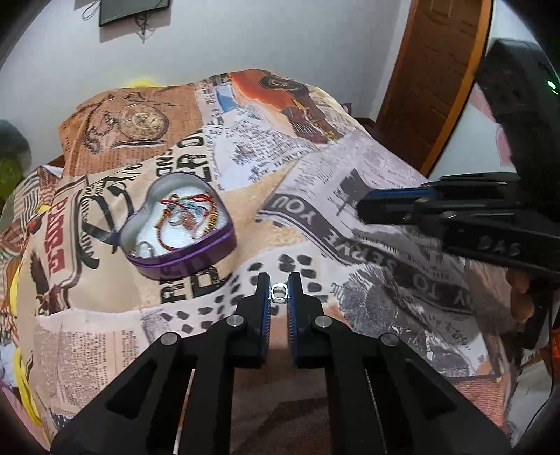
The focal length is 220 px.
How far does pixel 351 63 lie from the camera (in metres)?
1.365

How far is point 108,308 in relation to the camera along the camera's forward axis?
13.1 cm

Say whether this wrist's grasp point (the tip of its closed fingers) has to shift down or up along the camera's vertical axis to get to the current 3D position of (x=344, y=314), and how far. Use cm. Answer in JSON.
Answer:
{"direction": "down", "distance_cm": 2.2}

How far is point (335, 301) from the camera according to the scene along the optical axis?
132 millimetres

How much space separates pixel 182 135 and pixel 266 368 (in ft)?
1.592

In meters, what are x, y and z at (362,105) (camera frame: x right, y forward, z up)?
(0.817, 1.804, 1.202)

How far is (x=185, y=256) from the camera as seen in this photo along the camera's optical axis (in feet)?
0.494

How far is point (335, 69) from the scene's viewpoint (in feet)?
4.488

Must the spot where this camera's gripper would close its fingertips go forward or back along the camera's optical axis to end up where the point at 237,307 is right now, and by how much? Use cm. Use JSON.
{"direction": "back", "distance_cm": 4.0}

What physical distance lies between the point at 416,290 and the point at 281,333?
105mm

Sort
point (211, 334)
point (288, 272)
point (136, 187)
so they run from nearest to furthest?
point (211, 334) → point (288, 272) → point (136, 187)

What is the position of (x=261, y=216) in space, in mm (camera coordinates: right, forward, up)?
(-17, 189, 8)

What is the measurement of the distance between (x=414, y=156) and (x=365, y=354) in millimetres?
2096

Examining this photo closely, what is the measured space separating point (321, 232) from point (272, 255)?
47 millimetres

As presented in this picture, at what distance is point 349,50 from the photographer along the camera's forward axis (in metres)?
1.247

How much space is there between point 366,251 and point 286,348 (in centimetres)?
9.9

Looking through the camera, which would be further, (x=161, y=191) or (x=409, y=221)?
(x=161, y=191)

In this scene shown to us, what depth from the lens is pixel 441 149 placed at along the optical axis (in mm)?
902

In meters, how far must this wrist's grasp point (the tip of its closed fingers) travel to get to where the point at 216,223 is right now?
0.078

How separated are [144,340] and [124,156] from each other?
1.213ft

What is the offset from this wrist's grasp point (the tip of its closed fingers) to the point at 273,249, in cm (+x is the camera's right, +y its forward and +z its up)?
(-0.4, 2.2, 1.8)

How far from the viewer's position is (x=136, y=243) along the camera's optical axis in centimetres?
15.6

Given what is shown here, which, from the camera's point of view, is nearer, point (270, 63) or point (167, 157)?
point (167, 157)

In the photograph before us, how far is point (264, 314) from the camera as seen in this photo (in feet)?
0.282

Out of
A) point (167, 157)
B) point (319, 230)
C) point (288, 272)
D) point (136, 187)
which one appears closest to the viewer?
point (288, 272)

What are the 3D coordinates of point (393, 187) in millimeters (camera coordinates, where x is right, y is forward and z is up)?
(158, 268, 54)

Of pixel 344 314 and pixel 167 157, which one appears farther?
pixel 167 157
